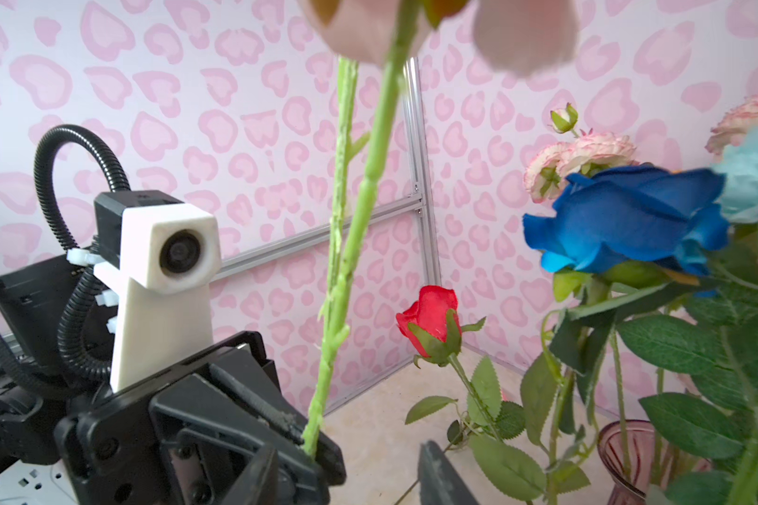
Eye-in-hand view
Along the viewing direction, how far away is the red rose? Answer in mm. Number only. Answer: 279
Along the viewing direction, how far away is the dark blue flower? Answer in mm. Number only. Answer: 130
How should I move — left/right, up/down — so the gripper aims at the dark blue flower? Answer in mm. Answer: 124 right and 52 up
Which side would I find the red rose on relative to my fingers, left or right? Answer: right
